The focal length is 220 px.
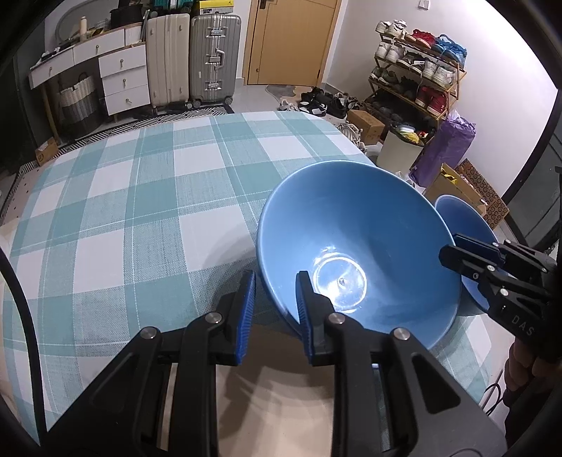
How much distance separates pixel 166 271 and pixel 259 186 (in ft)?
0.538

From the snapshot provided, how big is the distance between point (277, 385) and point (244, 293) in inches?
4.43

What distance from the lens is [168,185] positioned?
27.0cm

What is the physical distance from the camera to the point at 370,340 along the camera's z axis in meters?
0.065

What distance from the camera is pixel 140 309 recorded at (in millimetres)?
164

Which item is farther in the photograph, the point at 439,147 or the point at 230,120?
the point at 439,147

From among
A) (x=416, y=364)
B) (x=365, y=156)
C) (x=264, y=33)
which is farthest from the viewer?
(x=264, y=33)

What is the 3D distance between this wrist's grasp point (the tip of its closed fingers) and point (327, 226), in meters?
0.089

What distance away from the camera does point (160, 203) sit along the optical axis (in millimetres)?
248

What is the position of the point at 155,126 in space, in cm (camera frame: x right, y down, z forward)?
(-25.0, -19.2, 36.8)

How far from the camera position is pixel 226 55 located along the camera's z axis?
1172 mm

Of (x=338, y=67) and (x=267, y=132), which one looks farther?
(x=338, y=67)

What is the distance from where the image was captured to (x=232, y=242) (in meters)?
0.230

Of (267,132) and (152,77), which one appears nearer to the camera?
(267,132)

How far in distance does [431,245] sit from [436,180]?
955mm

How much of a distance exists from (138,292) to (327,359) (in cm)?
19.3

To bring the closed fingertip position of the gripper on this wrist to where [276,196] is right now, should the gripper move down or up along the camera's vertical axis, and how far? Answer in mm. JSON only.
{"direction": "up", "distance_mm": 50}

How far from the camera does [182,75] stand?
1.174m

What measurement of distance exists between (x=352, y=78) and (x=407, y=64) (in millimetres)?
969

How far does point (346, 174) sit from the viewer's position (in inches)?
7.32

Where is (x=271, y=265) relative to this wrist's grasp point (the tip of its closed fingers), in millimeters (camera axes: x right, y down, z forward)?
(-2, -5, 5)

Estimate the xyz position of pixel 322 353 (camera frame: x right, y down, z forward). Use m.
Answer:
(0.016, 0.047, 0.062)

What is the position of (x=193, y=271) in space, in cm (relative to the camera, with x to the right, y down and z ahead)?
(-8.2, 5.3, 20.1)

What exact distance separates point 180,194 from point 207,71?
1443 mm

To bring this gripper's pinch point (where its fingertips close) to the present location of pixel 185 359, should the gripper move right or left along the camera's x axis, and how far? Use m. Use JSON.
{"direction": "left", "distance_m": 0.028}

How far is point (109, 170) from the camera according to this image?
0.894 ft

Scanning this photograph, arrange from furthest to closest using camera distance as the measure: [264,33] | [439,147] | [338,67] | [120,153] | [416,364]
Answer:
[338,67] > [264,33] > [439,147] > [120,153] > [416,364]
